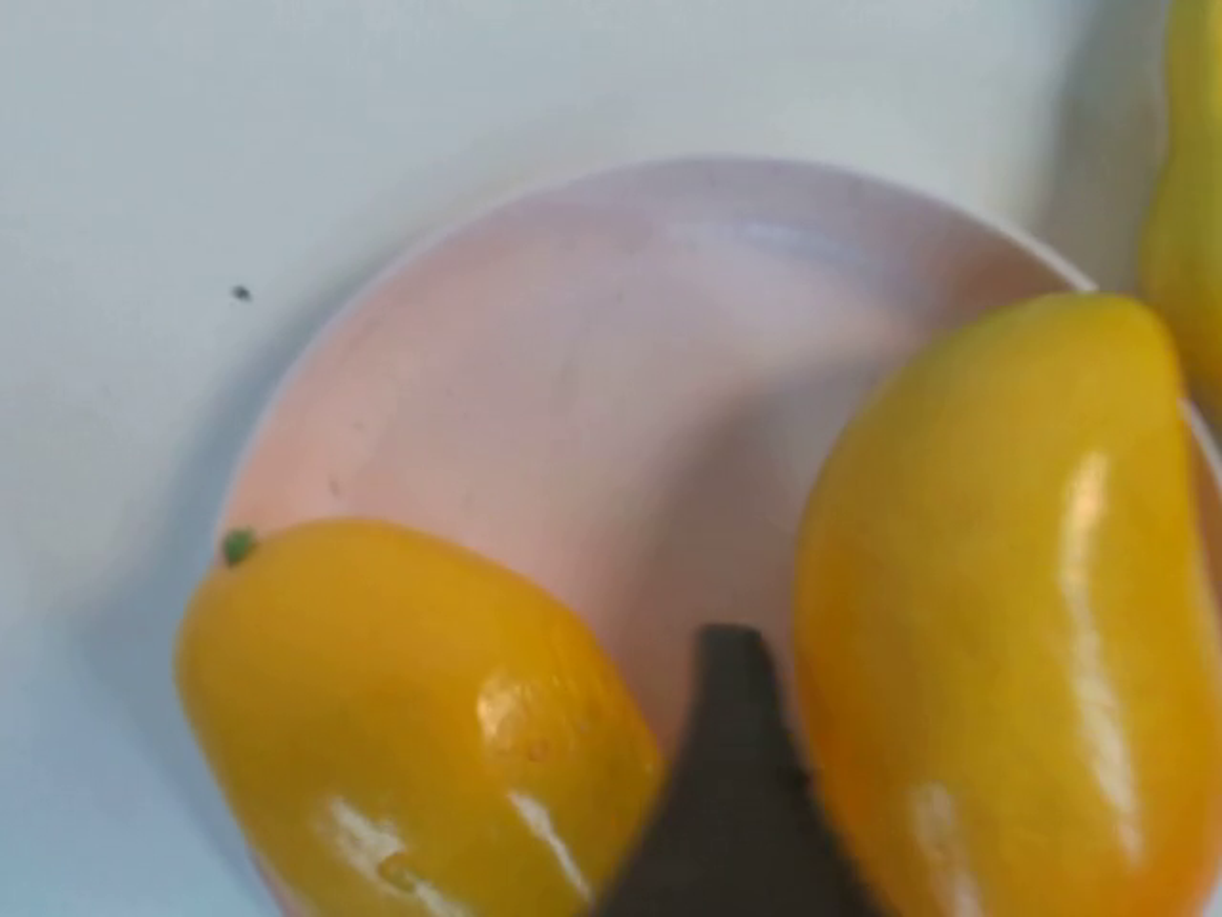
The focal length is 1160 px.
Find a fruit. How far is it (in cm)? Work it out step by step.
Position in the image: (426, 744)
Opposite edges: (189, 718), (640, 718)
Apparent size = 640 - 189 = 451 px
Physical size ≈ 7.2 cm
Depth = focal length × physical size / apparent size = 1160 × 7.2 / 451 = 18.5 cm
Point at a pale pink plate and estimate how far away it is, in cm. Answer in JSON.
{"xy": [600, 386], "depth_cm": 21.3}
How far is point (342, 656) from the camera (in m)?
0.174
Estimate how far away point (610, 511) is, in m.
0.218
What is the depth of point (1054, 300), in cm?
17.1
